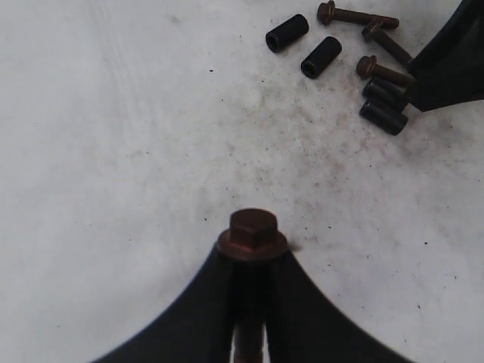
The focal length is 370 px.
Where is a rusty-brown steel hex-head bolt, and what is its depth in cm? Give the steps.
Position in the image: (252, 237)
Edges: (220, 236), (280, 232)
Span in the image = √((280 - 220)² + (236 - 232)²) = 60 px
Real span ≈ 1.8 cm
Depth = focal length × real span / span in the image = 370 × 1.8 / 60 = 11.1 cm
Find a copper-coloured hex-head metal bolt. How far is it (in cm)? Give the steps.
Position in the image: (328, 13)
Edges: (317, 12), (385, 16)
Span in the image = √((385 - 317)² + (16 - 12)²) = 68 px
Real span ≈ 6.2 cm
Depth = focal length × real span / span in the image = 370 × 6.2 / 68 = 33.7 cm
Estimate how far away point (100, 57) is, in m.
0.29
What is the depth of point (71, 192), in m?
0.26
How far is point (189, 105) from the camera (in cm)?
29.0
